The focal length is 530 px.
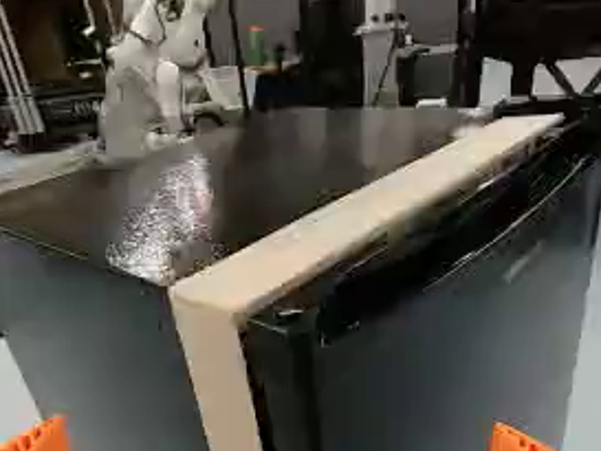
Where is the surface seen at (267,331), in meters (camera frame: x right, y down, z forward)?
(-0.014, 0.047, 0.225)

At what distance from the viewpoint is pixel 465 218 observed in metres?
0.343

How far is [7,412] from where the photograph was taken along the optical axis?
5.023ft

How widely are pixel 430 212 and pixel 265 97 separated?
2.895 m

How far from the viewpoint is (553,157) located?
1.499 ft

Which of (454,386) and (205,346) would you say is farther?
(454,386)

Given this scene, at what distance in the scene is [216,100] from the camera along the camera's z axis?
2.753m

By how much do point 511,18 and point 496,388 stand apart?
2.044 m

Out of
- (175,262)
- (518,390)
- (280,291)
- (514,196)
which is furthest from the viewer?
(518,390)

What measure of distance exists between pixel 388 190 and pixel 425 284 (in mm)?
102

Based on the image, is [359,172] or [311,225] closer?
[311,225]

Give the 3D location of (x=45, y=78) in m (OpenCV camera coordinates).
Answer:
(-2.668, -1.501, 5.742)

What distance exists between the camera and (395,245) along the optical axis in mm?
298

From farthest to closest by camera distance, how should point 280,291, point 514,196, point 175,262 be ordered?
1. point 514,196
2. point 175,262
3. point 280,291

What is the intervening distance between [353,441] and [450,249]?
128mm

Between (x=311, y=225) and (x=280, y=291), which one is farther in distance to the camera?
(x=311, y=225)

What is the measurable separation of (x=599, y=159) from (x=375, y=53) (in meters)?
1.698

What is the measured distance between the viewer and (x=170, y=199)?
0.426 meters

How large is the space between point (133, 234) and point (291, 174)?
146mm

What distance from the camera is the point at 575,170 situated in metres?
0.463

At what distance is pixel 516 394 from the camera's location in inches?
17.76

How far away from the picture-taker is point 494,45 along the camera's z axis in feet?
7.606

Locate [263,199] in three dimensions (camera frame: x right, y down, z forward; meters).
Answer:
(-0.027, -0.017, 0.390)
